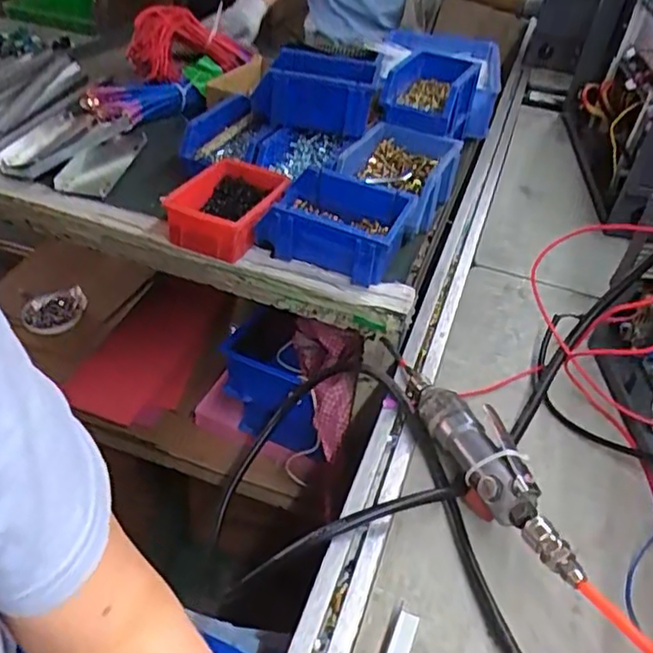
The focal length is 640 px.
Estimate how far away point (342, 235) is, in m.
0.700
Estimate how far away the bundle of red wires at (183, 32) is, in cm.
106.1
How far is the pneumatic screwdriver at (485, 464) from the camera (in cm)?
56.0
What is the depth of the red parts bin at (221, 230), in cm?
75.5
